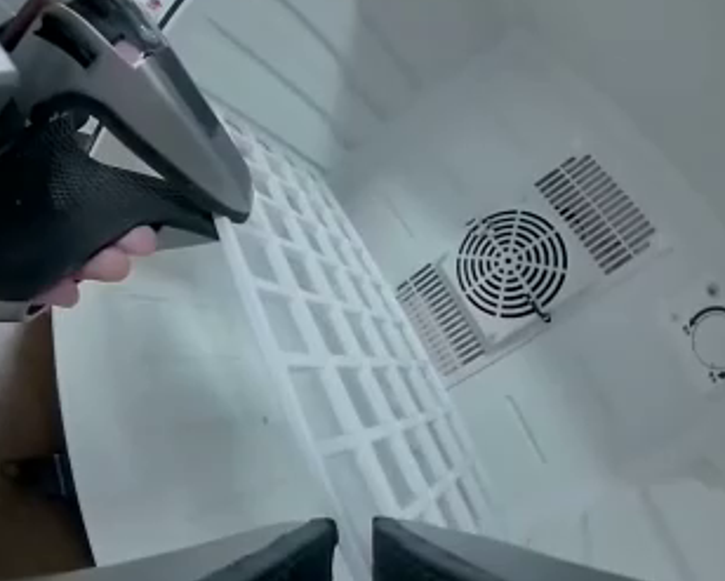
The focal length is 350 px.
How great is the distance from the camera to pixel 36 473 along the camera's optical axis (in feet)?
0.56

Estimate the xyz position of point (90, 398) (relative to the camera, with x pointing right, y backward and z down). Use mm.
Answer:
(-188, -201, 69)

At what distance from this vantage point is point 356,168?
331mm

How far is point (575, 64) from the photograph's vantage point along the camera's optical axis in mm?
232

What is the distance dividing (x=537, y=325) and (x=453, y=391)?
8.0 cm

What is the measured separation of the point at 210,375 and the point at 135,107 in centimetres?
23.8

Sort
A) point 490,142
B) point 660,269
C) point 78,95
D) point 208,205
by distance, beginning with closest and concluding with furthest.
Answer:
point 78,95
point 208,205
point 660,269
point 490,142

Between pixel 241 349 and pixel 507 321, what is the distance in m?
0.25

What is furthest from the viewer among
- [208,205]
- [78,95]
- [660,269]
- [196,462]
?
[196,462]

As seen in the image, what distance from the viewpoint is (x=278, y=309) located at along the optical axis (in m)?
0.14

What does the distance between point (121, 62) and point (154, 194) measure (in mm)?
51

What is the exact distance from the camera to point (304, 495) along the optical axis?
27.8cm

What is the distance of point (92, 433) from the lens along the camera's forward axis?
188 millimetres

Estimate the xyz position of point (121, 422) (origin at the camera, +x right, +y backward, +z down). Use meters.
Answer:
(-0.169, -0.207, 0.087)

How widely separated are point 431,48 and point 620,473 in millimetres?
345

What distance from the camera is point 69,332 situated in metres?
0.22

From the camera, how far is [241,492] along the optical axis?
0.24 meters

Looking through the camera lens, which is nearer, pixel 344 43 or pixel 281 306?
pixel 281 306

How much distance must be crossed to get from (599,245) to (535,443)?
0.475 ft

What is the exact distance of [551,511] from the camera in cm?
19.9

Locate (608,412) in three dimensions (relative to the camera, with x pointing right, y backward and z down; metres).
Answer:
(0.163, -0.198, 0.076)

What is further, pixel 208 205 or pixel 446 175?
pixel 446 175

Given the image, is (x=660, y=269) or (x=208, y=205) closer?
(x=208, y=205)
